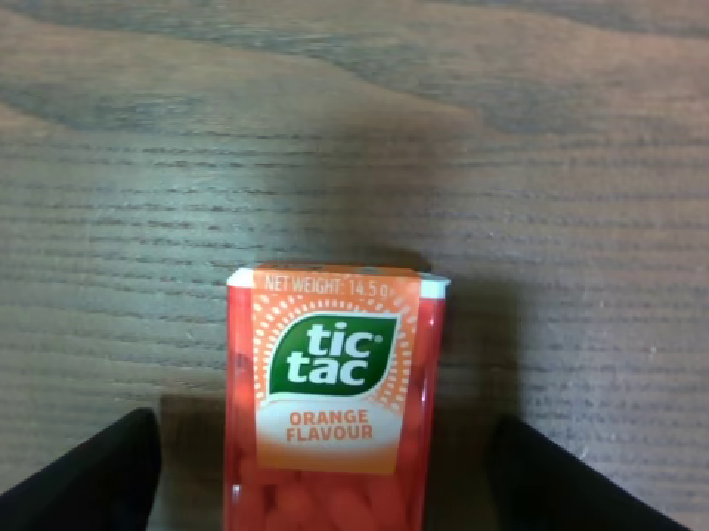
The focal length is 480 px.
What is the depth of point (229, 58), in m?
0.09
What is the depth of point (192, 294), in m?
0.10
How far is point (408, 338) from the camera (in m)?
0.08
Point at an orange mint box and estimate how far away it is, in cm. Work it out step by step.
Position in the image: (336, 325)
Endpoints: (228, 396), (432, 400)
Size in the image = sqrt((432 - 228)**2 + (400 - 396)**2) = 204 px
True size ~ 3.5 cm
Distance = focal length * true size / size in the image = 480 * 3.5 / 204 = 8.2 cm
